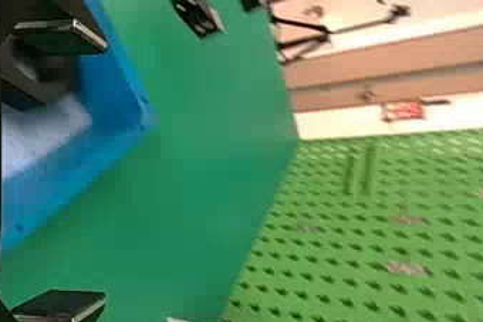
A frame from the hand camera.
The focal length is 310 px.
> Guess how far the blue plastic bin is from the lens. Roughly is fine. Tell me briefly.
368 mm from the camera.
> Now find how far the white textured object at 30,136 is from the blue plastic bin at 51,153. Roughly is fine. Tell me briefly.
~28 mm
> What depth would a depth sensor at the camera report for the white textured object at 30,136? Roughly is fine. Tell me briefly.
I'd estimate 354 mm.
